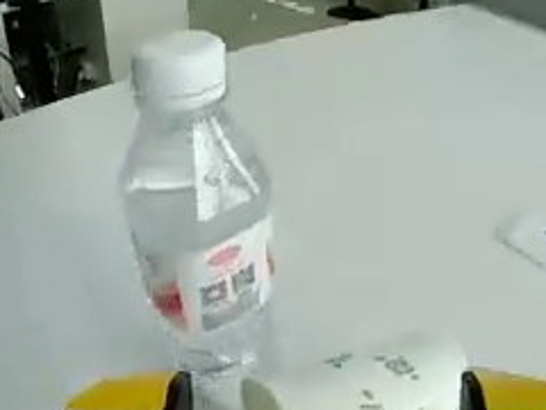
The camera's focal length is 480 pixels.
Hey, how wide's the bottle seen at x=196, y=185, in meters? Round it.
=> I'd put it at 0.06 m.
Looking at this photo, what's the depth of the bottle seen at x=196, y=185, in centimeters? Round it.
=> It's about 17 cm away.
